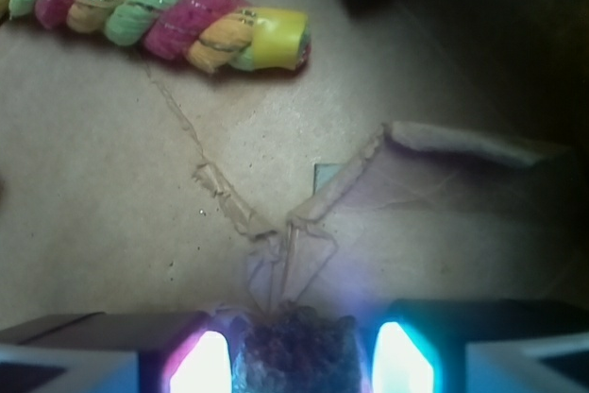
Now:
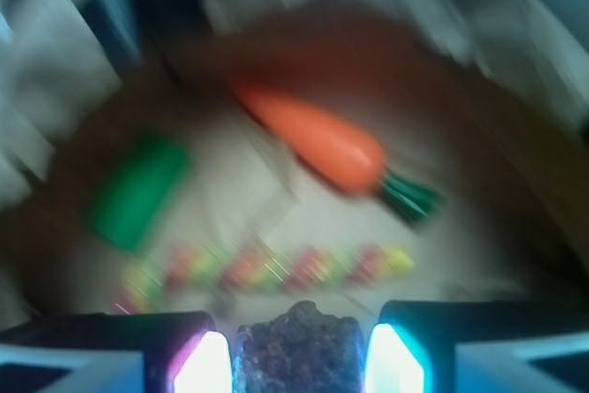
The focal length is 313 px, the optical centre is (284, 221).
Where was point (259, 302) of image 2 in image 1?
[49, 97]
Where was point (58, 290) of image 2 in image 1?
out of view
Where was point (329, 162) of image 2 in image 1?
out of view
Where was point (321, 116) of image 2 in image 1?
out of view
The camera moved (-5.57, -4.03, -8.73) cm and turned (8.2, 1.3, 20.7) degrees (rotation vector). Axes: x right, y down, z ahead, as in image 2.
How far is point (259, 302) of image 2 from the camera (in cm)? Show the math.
Match in image 1: (49, 97)
Lens distortion: too large to triangulate
Depth ≈ 16.5 cm
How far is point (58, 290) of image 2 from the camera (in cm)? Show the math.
Match in image 1: out of view, so can't triangulate
Depth ≈ 16.6 cm
